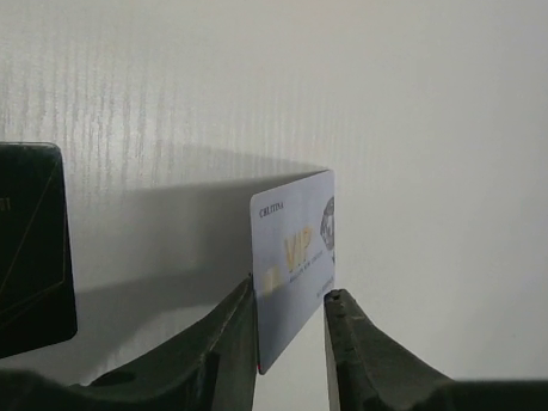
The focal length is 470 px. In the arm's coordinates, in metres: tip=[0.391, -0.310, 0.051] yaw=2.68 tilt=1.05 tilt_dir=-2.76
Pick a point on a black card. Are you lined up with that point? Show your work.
Black card: at (1, 288)
Spot straight below the gripper: (274, 295)
Error right in the picture ≈ -0.072 m
Error up in the picture ≈ 0.013 m
Picture right, in the arm's axes = (cos(yaw), sin(yaw)) = (cos(2.68), sin(2.68)) = (-0.895, 0.445)
Picture up, in the arm's axes = (-sin(yaw), cos(yaw)) = (-0.445, -0.895)
Move = error right × picture right + error up × picture up = -0.072 × (-0.895, 0.445) + 0.013 × (-0.445, -0.895) = (0.059, -0.044) m
Target = tip + move = (0.391, -0.310) + (0.059, -0.044) = (0.450, -0.354) m
Length of the move = √(0.059² + (-0.044)²) = 0.074 m
Lined up (within 0.02 m)? 0.074 ≥ 0.02, so no
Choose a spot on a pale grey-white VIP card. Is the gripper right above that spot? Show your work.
Pale grey-white VIP card: at (293, 214)
Spot straight below the gripper: (274, 295)
Error right in the picture ≈ 0.017 m
Error up in the picture ≈ 0.025 m
Picture right, in the arm's axes = (cos(yaw), sin(yaw)) = (cos(2.68), sin(2.68)) = (-0.895, 0.445)
Picture up, in the arm's axes = (-sin(yaw), cos(yaw)) = (-0.445, -0.895)
Move = error right × picture right + error up × picture up = 0.017 × (-0.895, 0.445) + 0.025 × (-0.445, -0.895) = (-0.026, -0.015) m
Target = tip + move = (0.391, -0.310) + (-0.026, -0.015) = (0.365, -0.325) m
Length of the move = √((-0.026)² + (-0.015)²) = 0.030 m
Lined up (within 0.02 m)? 0.030 ≥ 0.02, so no
